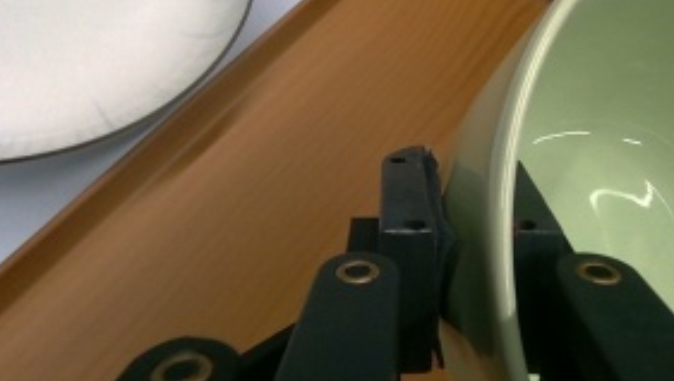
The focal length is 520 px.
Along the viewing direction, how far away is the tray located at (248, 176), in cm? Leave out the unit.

21.0

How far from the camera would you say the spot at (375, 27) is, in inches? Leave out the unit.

9.6

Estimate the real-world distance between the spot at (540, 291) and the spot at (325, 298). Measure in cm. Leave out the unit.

3.1

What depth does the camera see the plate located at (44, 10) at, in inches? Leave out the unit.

8.5

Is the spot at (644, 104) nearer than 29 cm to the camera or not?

yes

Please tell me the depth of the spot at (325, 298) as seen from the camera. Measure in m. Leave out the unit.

0.067

